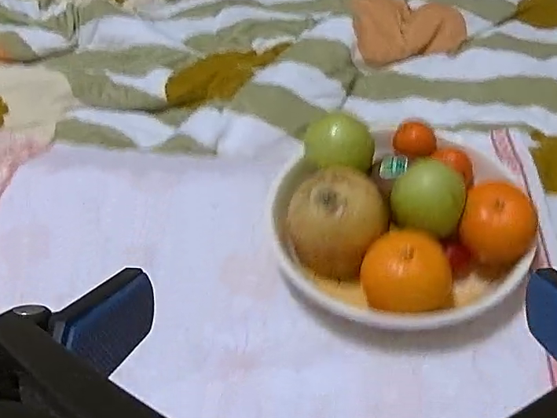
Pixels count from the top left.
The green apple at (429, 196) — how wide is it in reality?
approximately 5.1 centimeters
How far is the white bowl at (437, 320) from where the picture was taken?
approximately 34.6 centimeters
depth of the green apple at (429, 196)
approximately 38.4 centimeters
